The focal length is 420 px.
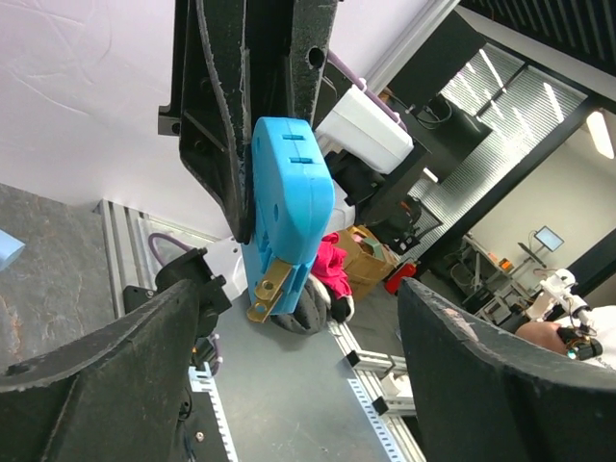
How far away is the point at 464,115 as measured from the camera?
4284mm

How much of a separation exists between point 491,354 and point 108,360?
72 mm

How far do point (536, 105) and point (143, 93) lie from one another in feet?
14.216

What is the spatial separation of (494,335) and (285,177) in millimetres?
72

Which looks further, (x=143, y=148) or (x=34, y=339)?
(x=143, y=148)

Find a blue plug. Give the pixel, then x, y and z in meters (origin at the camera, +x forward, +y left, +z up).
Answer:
[289,207], at (0.124, 0.006, 0.007)

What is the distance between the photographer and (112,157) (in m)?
0.680

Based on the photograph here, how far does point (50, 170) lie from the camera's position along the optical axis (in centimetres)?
64.9

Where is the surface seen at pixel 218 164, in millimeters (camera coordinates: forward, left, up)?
(195, 42, 31)

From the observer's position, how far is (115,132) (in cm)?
65.6

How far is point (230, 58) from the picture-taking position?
16.7cm

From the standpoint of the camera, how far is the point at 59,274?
0.535 metres

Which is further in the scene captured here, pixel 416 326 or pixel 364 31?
pixel 364 31

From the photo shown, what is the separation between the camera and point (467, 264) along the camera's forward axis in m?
4.389

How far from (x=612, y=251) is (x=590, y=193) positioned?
0.698 meters

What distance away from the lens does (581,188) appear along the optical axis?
12.603ft

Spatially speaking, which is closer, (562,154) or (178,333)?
(178,333)

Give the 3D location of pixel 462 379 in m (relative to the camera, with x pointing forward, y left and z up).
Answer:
(0.083, -0.031, -0.030)
